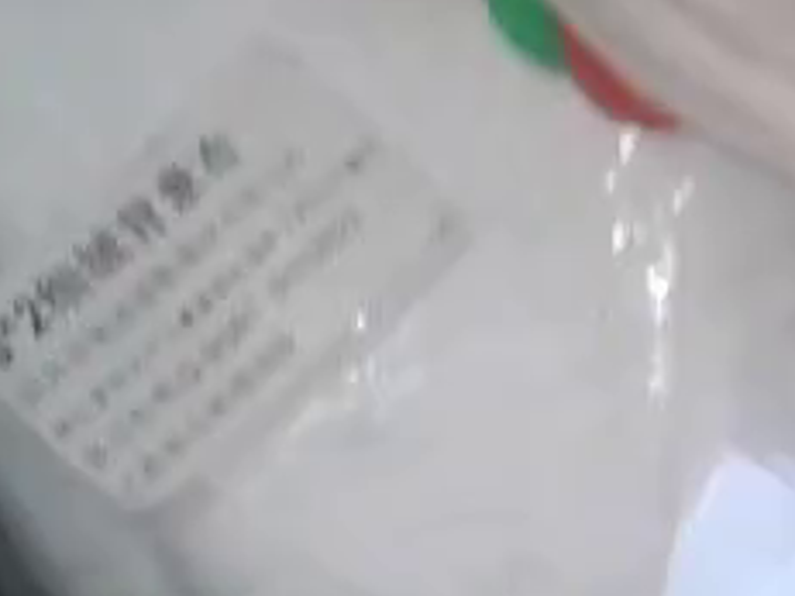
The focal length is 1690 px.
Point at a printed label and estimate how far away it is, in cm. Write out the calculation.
Pixel: (211, 270)
Endpoints: (38, 436), (378, 135)
Span in the image = √((378 − 38)² + (436 − 135)²) = 454 px
Real span ≈ 5.1 cm
Depth = focal length × real span ÷ span in the image = 1690 × 5.1 ÷ 454 = 19.0 cm
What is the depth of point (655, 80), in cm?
18.9
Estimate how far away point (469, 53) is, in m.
0.190
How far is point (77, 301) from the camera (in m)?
0.192
